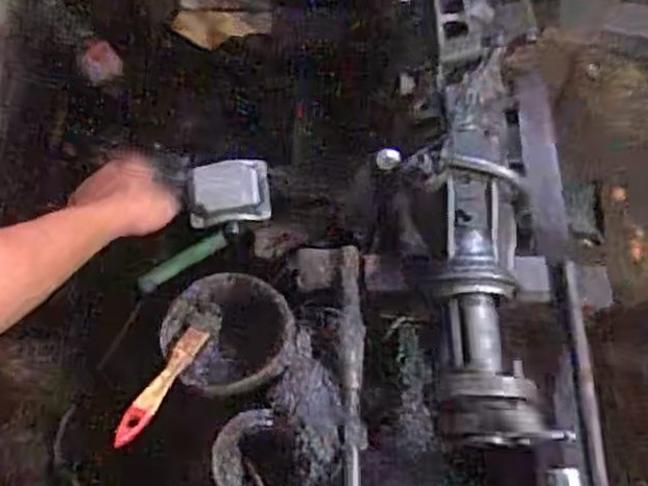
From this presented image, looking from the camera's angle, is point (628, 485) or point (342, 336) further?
point (628, 485)

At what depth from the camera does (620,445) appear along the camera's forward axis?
1.494 meters

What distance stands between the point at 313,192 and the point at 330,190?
20 mm

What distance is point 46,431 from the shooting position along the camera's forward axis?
2.227 ft

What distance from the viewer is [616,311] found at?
152.5cm

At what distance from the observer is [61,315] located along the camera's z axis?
733 millimetres

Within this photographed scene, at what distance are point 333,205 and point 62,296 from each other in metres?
0.307

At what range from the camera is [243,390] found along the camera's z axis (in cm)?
66.6

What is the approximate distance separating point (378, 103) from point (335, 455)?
0.353m

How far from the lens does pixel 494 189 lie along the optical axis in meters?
0.653

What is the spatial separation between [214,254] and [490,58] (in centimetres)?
34.4

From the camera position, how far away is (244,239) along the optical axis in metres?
0.770

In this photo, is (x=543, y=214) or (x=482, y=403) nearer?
(x=482, y=403)

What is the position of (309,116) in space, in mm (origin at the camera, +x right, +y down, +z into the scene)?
(-18, -148, 823)

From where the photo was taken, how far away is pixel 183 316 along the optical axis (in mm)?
702

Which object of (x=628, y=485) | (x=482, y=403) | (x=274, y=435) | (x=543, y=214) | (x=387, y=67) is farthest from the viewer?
(x=628, y=485)

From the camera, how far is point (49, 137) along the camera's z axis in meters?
1.461

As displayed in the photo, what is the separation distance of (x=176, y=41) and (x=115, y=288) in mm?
858

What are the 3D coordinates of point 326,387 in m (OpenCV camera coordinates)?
(0.000, 0.129, 0.653)

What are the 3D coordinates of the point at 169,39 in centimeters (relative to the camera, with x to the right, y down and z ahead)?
(-32.9, -43.5, 146.0)

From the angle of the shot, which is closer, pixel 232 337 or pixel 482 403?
pixel 482 403

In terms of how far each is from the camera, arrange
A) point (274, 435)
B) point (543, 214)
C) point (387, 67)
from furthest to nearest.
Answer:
point (543, 214), point (387, 67), point (274, 435)

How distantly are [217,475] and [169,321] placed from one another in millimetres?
150
